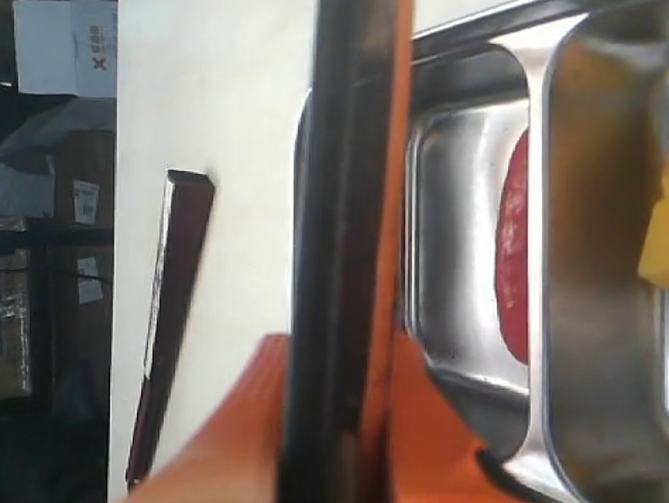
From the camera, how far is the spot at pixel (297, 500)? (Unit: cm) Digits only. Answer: 7.8
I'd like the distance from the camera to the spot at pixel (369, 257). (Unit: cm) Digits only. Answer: 7.5
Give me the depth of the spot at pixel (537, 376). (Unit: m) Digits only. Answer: 0.215
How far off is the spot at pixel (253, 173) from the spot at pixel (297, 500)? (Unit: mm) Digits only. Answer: 432
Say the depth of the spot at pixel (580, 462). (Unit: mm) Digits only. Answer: 212
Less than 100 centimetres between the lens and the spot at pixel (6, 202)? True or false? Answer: False.
